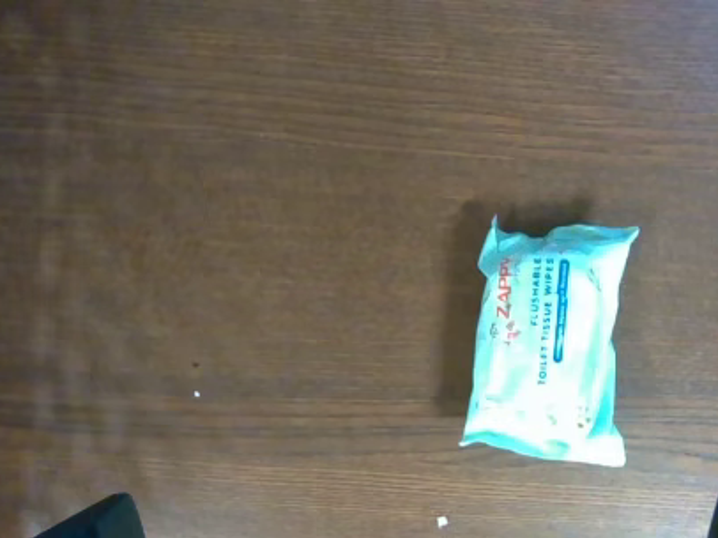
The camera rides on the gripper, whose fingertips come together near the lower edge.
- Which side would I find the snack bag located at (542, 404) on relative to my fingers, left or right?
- right
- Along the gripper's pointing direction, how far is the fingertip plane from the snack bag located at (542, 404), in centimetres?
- ~16.3 cm
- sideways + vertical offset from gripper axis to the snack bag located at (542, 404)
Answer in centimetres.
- right: 5.4 cm, down: 8.8 cm
